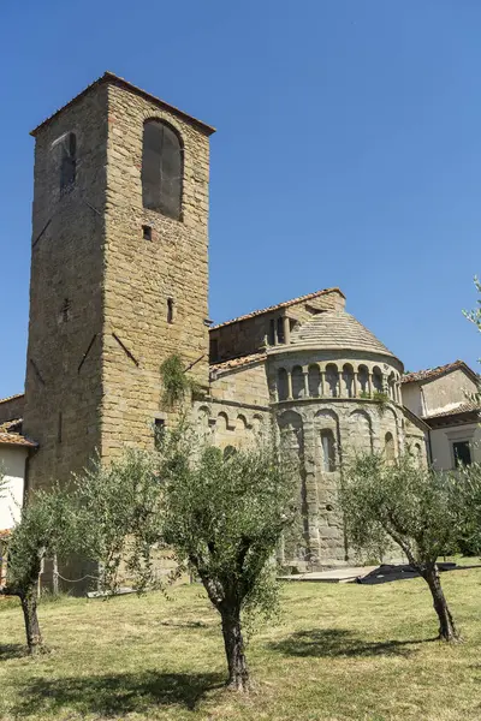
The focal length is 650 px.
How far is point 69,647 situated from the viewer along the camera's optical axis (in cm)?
1175

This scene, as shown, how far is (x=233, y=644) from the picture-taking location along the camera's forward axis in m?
8.55

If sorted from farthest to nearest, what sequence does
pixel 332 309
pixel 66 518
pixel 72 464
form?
pixel 332 309, pixel 72 464, pixel 66 518

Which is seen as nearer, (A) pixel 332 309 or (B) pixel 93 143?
(B) pixel 93 143

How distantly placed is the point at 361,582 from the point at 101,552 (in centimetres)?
1167

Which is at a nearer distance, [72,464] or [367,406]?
[72,464]

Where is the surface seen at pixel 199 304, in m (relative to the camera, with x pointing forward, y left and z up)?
(23.12, 1.49, 2.00)

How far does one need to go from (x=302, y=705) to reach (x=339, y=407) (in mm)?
15987

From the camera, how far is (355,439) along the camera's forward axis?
23422 mm

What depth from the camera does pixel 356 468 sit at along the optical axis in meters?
12.5

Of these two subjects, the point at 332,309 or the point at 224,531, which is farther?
the point at 332,309

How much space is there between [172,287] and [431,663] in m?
15.5

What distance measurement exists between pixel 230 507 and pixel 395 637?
509 cm

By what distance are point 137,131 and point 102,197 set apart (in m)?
3.17

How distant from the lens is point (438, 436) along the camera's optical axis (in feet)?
106

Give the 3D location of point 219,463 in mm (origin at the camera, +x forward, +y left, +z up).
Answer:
(9055, 295, -1441)

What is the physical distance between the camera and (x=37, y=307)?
23141mm

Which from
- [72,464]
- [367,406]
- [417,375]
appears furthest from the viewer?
[417,375]

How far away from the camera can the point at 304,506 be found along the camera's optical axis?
22.5 m

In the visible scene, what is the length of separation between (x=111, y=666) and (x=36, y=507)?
3478 millimetres

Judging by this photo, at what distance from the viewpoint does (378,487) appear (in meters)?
11.4

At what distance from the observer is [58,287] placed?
22.3 m

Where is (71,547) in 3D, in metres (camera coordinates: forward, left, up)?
(12.20, 3.19, -3.53)
